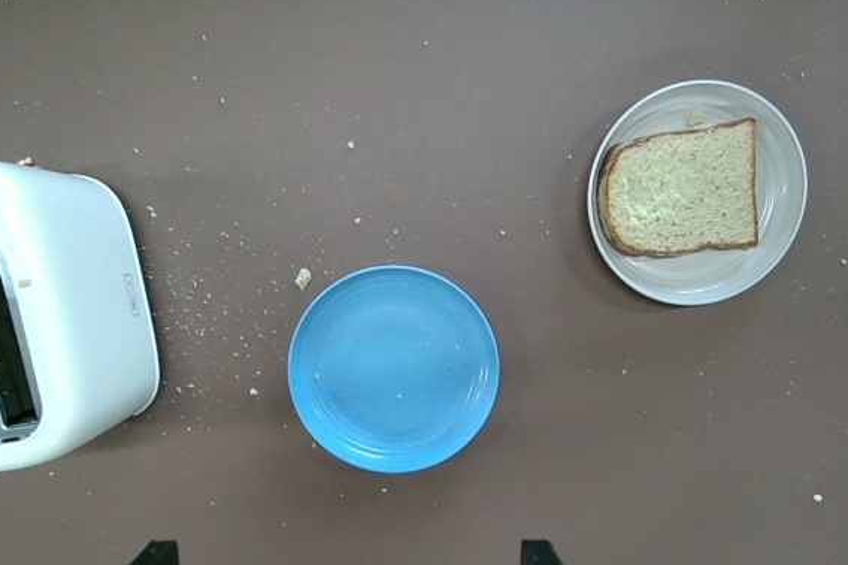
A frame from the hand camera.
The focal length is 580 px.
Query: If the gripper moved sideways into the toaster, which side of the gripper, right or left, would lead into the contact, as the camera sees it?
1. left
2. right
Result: 1
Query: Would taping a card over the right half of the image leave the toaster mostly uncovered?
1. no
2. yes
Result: 2
